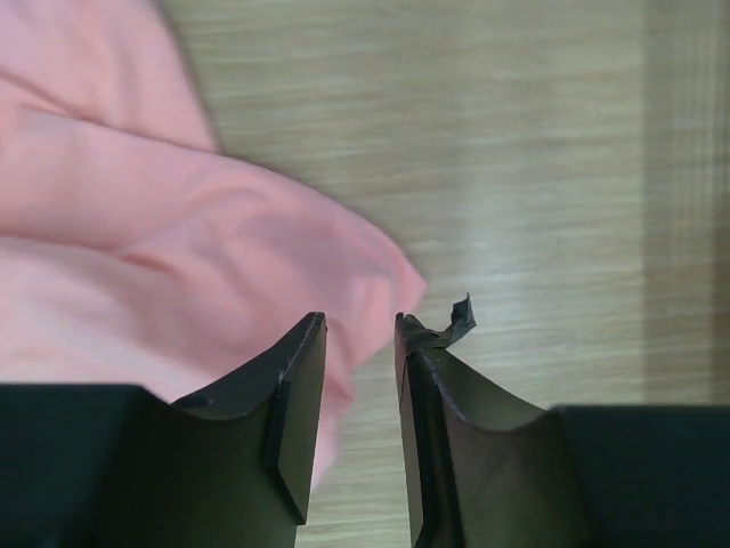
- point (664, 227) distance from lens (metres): 0.256
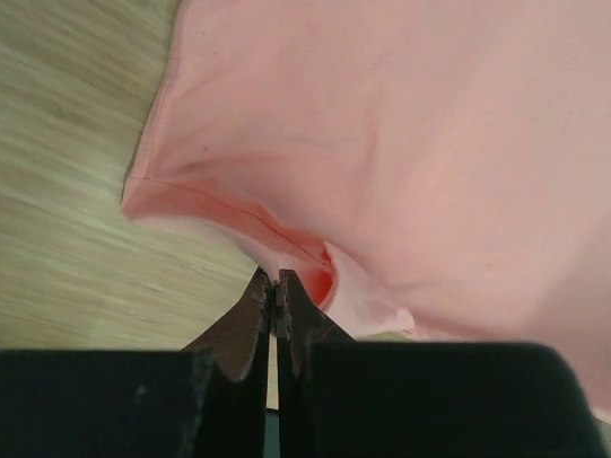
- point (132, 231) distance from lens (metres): 0.260
